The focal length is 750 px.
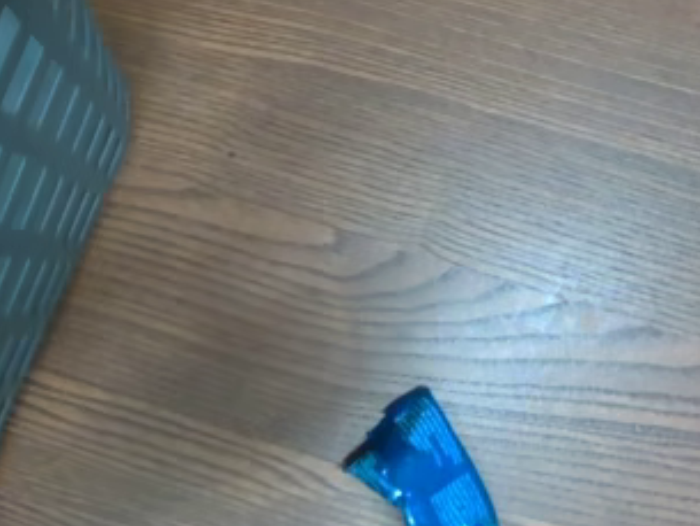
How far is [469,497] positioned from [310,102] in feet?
0.758

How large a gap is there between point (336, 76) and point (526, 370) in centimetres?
19.8

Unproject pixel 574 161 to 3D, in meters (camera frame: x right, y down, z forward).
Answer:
(0.128, -0.058, 0.426)

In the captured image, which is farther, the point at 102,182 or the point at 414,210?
the point at 414,210

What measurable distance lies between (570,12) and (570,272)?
0.151 m

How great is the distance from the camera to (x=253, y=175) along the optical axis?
0.423m

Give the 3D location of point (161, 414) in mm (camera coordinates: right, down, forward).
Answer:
(-104, 84, 412)

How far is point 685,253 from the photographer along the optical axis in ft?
1.387

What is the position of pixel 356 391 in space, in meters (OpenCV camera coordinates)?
(0.003, 0.071, 0.415)

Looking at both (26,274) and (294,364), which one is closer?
(26,274)

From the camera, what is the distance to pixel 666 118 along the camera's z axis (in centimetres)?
42.9

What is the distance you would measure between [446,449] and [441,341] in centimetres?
6.0

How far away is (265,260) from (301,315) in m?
0.037

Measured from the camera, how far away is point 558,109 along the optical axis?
0.428 m

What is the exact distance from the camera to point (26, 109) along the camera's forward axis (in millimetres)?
263

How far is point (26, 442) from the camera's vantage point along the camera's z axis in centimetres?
41.0

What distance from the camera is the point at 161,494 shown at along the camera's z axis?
1.343 ft

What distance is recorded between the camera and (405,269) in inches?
16.54

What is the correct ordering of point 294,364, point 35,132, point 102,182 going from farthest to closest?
point 294,364, point 102,182, point 35,132

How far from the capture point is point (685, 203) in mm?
425

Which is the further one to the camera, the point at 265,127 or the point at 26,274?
the point at 265,127

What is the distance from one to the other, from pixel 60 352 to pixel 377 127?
219mm

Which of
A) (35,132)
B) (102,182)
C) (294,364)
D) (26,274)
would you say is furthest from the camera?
(294,364)
